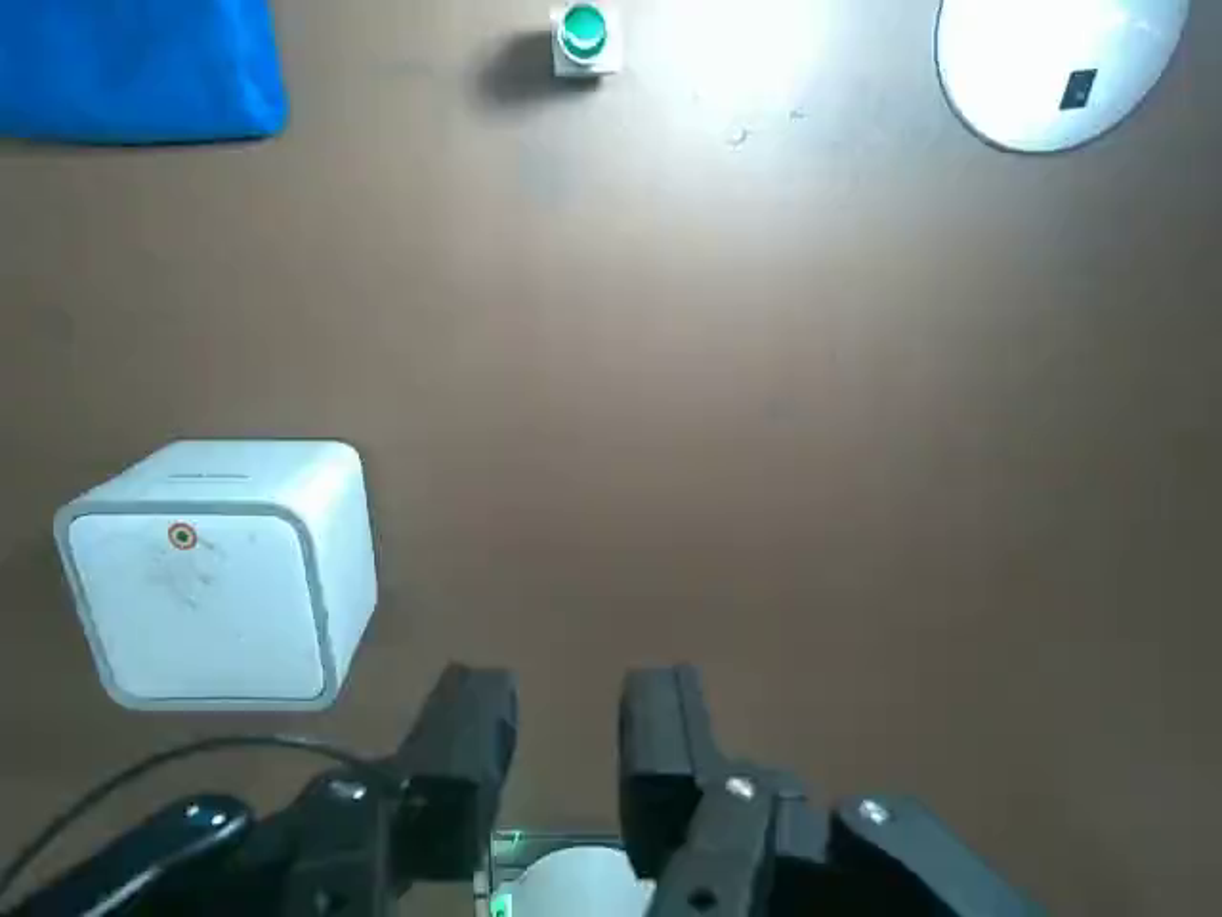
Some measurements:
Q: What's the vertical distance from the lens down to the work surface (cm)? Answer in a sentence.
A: The camera is at 49.6 cm.
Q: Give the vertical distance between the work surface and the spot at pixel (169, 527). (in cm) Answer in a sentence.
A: It's 11.7 cm up.
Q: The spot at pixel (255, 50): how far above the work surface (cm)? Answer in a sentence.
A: Its height is 2.3 cm.
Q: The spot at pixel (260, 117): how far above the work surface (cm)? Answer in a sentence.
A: Its height is 2.2 cm.
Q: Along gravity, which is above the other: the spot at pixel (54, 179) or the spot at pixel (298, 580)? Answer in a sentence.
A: It's the spot at pixel (298, 580).
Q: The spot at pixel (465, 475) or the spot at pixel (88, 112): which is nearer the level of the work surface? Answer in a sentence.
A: The spot at pixel (465, 475) is lower.
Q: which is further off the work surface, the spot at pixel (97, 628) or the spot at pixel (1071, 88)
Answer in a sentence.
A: The spot at pixel (97, 628) is higher.
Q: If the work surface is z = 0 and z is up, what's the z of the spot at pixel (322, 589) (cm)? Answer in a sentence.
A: Its height is 11.1 cm.
